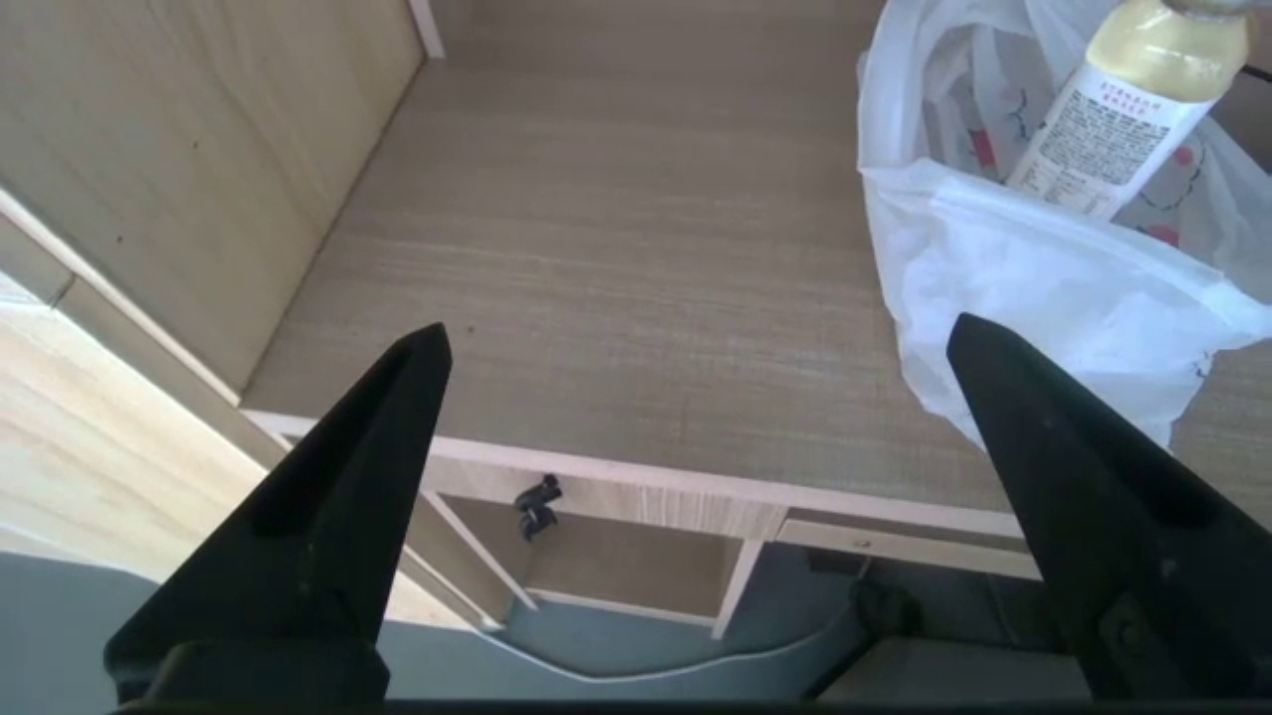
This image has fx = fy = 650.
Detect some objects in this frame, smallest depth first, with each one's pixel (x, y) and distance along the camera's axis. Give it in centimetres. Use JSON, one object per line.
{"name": "white plastic bag", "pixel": [1137, 308], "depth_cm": 26.6}
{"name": "bottle with white label", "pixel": [1151, 70], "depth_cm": 30.0}
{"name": "small black plastic part", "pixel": [537, 517], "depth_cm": 41.3}

